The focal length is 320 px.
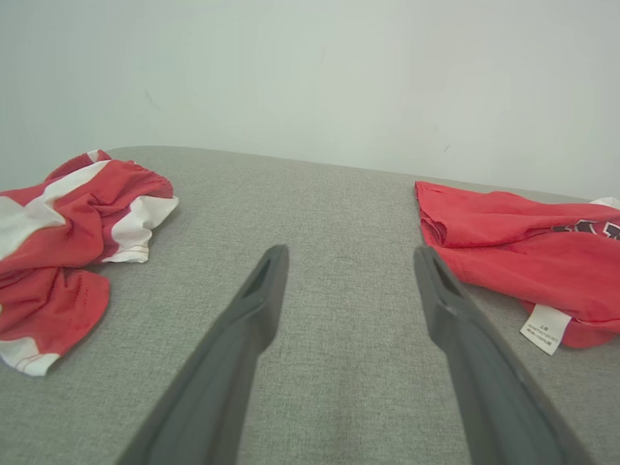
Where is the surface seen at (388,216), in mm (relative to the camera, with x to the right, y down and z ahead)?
(84, -17, 325)

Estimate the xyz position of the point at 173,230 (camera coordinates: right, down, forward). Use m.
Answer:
(-0.121, -0.001, 0.286)

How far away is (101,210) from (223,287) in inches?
4.49

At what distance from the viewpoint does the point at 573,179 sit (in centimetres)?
62.7

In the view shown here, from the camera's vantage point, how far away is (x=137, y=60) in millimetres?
598

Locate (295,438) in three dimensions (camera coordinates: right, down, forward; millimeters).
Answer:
(-8, 110, 159)

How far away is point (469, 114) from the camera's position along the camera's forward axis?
58.8 cm

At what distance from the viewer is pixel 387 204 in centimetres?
35.2

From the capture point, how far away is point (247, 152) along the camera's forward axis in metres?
0.67

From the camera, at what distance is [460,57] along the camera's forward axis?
542 millimetres

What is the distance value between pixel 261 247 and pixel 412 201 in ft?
0.64

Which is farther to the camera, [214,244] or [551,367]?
[214,244]

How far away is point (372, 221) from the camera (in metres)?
0.32

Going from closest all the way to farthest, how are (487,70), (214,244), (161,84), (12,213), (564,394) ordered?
(564,394), (12,213), (214,244), (487,70), (161,84)

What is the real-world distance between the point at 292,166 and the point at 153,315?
0.28 meters

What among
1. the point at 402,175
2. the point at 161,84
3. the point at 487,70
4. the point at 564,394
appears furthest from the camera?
the point at 161,84

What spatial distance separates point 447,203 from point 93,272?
0.34m

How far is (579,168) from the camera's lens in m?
0.61

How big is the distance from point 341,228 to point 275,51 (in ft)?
1.41

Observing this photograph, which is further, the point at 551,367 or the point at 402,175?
the point at 402,175

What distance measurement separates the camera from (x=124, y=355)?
0.19m

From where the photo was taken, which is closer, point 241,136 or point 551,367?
point 551,367

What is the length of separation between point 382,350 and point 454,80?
1.842 ft
